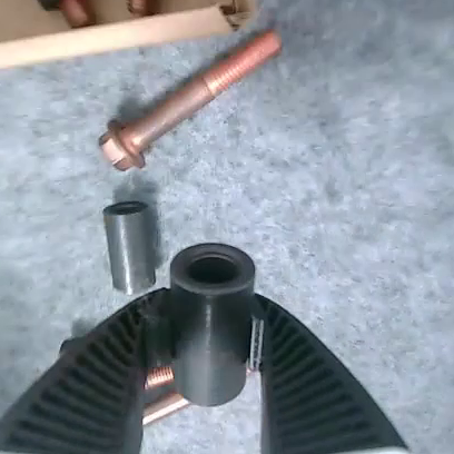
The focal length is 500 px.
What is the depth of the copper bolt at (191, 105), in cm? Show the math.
Actual size ≈ 6.8 cm
Edge pixels: (105, 156), (265, 63)
Apparent size = sqrt((265 - 105)^2 + (156 - 63)^2) = 185 px
Distance = focal length * actual size / apparent size = 500 * 6.8 / 185 = 18.4 cm
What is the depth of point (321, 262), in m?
0.21
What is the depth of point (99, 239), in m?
0.21
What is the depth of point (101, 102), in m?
0.19
